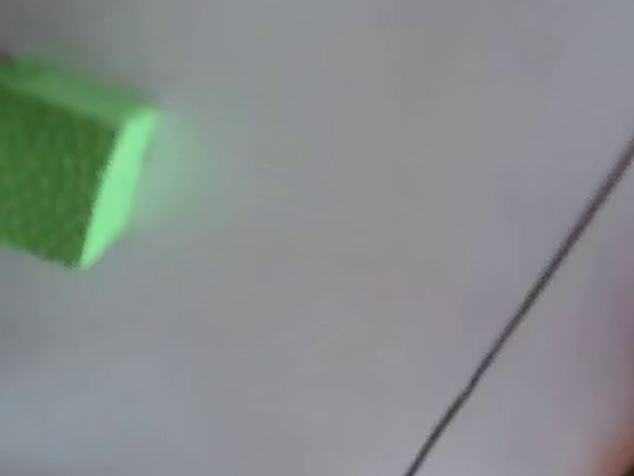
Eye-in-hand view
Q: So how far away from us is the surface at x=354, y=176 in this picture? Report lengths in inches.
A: Its depth is about 6.2 in.
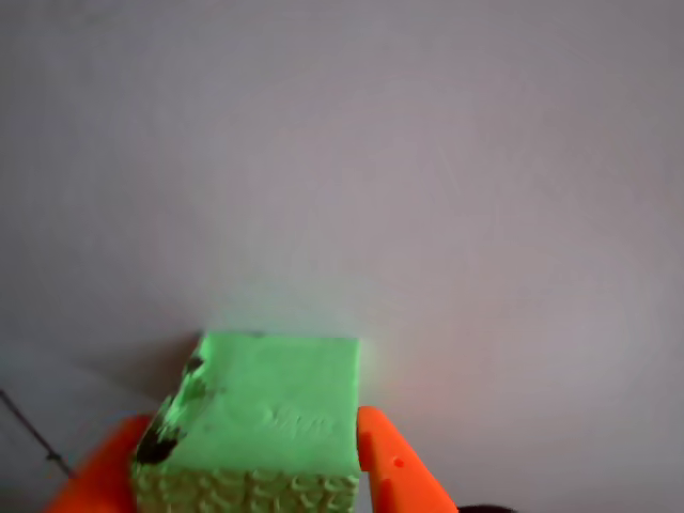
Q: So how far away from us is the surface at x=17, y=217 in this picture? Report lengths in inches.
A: Its depth is about 2.9 in.
